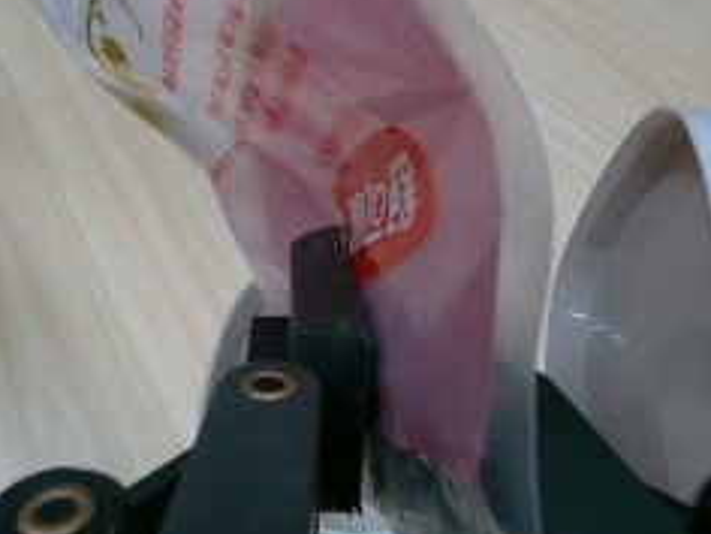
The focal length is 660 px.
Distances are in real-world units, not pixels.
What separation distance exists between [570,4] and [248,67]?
362 millimetres

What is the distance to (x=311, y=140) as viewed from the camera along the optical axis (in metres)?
0.112

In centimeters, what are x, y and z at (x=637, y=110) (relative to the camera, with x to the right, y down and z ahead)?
(15.2, -8.6, 36.8)

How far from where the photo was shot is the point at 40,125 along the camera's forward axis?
36.4 cm

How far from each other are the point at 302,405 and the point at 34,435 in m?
0.236

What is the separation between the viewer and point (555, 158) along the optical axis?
346 mm

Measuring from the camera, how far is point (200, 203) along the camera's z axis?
1.083ft

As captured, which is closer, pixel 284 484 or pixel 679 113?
pixel 284 484

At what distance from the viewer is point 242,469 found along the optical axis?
0.198 feet

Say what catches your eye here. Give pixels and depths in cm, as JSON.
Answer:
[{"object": "pouch", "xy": [290, 46], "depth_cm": 10.1}, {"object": "lid", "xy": [697, 288], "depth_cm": 11.2}]

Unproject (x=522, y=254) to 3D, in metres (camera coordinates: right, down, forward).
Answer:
(0.015, -0.001, 0.062)

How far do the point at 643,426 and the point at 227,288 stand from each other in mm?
216

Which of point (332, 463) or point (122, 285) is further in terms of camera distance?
point (122, 285)

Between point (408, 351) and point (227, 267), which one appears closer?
point (408, 351)

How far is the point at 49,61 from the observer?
39.7 cm

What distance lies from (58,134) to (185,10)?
26.5 centimetres

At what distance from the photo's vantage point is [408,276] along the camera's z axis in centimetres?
8.0

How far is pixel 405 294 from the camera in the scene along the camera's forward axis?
0.080 meters
